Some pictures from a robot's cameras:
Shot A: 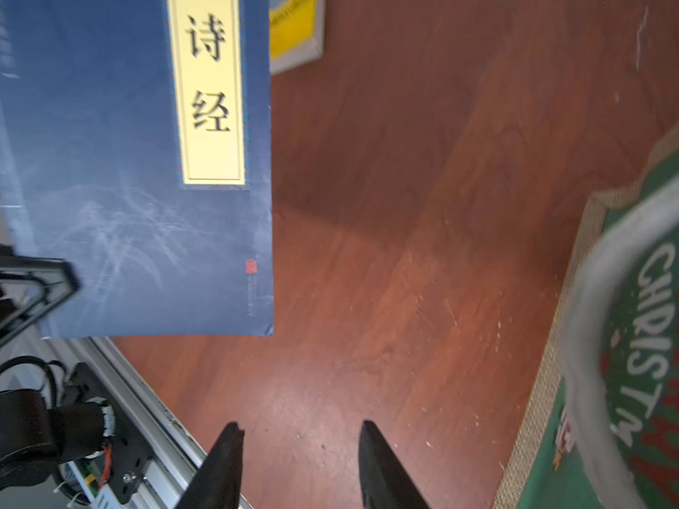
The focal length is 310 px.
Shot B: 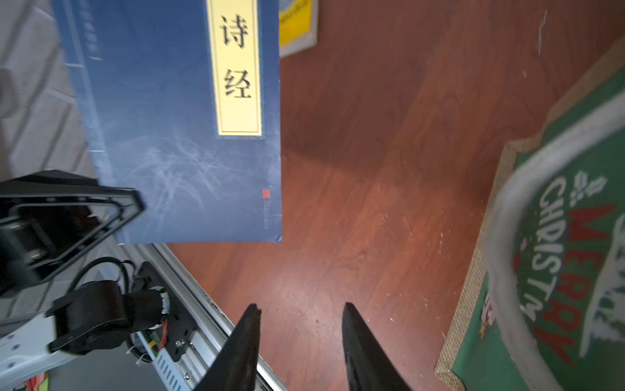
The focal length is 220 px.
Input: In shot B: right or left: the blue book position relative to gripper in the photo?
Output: Left
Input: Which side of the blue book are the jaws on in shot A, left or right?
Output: Right
